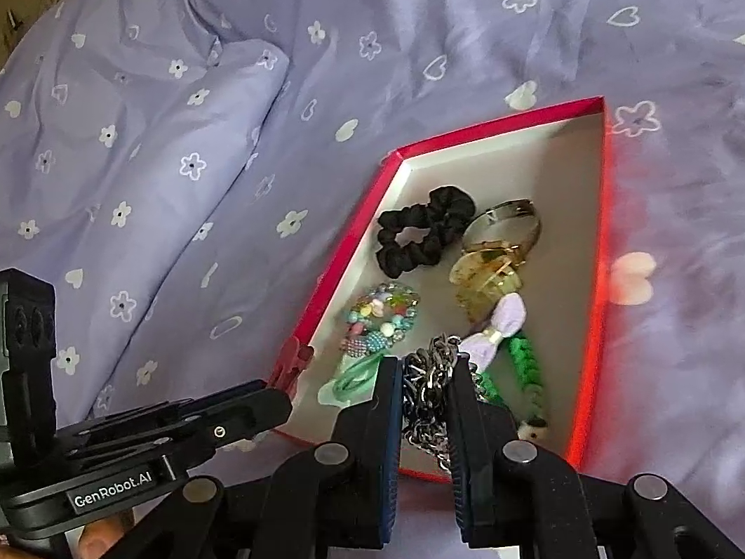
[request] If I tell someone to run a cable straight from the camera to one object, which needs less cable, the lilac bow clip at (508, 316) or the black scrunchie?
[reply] the lilac bow clip
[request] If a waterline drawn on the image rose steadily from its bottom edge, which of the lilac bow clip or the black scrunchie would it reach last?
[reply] the black scrunchie
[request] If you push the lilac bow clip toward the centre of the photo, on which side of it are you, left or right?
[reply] right
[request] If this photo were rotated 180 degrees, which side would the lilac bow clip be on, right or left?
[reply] left
